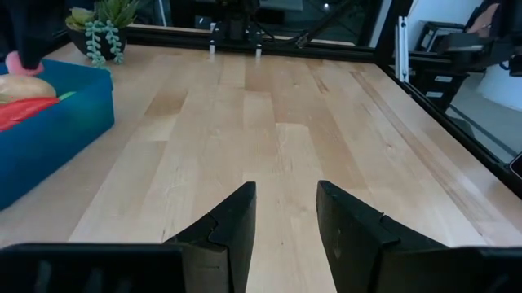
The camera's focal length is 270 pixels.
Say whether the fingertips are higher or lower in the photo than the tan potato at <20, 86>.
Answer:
In the photo, the fingertips appear lower than the tan potato at <20, 86>.
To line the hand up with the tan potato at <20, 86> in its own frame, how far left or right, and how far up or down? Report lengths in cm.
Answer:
Shift 25.9 centimeters left and 2.4 centimeters up.
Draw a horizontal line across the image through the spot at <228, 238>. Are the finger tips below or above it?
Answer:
The finger tips appear above the spot at <228, 238> in the image.
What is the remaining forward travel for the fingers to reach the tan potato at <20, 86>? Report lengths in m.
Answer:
I'd say 0.175 meters.
